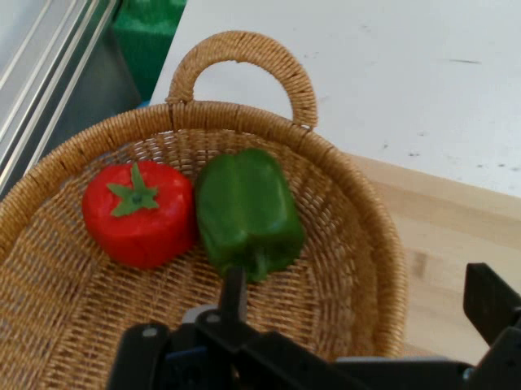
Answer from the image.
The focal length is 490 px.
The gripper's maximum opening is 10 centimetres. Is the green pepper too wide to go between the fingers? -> No.
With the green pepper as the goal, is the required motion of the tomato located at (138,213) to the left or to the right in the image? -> right
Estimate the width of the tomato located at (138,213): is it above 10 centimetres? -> No.
